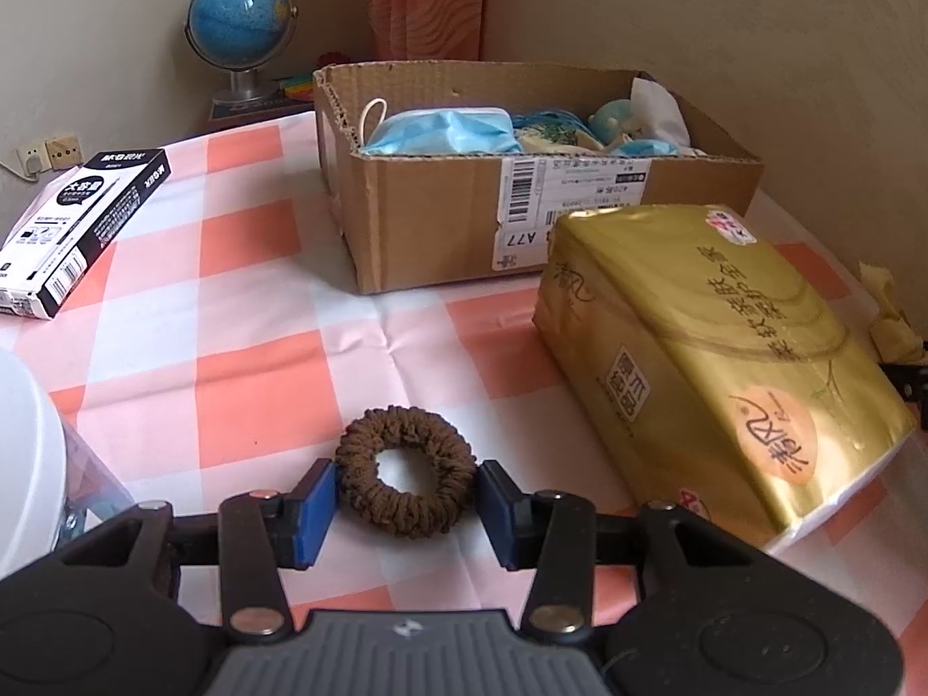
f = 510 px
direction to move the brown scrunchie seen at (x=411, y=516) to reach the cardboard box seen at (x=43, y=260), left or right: left
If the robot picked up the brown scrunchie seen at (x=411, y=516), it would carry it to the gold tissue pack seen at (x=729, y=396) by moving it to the right in the frame.
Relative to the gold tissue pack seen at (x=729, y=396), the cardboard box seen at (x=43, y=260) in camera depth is farther.
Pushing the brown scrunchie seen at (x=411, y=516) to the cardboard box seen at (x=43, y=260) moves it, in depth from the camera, farther
